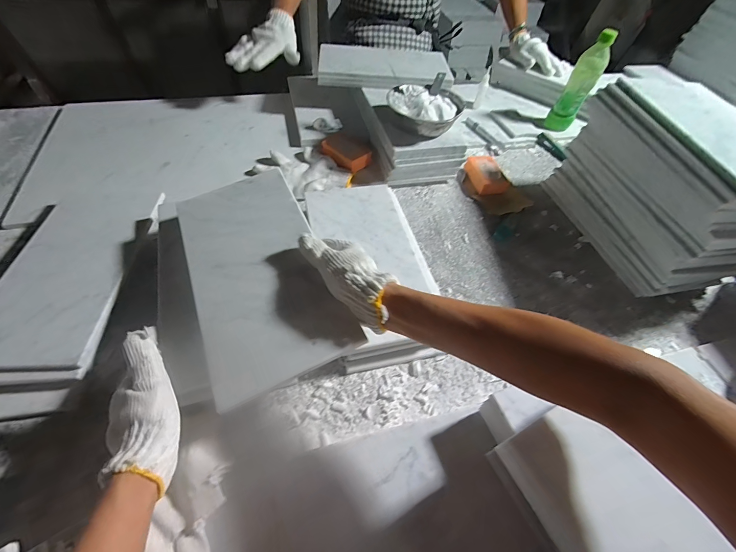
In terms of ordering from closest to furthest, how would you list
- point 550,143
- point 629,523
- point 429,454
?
point 629,523 < point 429,454 < point 550,143

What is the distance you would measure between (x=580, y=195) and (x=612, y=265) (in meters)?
0.15

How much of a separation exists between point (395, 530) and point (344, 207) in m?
0.44

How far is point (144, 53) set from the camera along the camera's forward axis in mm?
1450

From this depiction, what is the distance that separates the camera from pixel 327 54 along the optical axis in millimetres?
759

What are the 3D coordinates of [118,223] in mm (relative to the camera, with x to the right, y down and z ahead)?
(-389, -82, 503)

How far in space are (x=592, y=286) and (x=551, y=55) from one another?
2.648 ft

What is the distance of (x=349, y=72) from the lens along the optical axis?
2.358 feet

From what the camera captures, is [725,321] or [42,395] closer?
[42,395]

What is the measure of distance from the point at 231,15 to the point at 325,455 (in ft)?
5.85

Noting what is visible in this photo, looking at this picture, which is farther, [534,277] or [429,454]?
[534,277]

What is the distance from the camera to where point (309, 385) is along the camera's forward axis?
418 mm

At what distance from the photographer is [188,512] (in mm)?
316

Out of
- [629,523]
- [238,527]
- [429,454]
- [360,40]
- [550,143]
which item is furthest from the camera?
[360,40]

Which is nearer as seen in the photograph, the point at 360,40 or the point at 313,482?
the point at 313,482

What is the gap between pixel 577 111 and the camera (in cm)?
84.0

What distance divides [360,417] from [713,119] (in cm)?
67.5

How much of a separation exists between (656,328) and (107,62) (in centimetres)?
214.4

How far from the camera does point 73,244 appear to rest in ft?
1.53

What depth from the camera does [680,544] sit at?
0.24 meters

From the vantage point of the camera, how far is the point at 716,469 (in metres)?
0.18

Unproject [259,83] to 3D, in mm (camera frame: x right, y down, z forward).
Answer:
(-523, -934, 1564)

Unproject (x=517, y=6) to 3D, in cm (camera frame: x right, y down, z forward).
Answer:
(45.6, -82.2, 98.5)
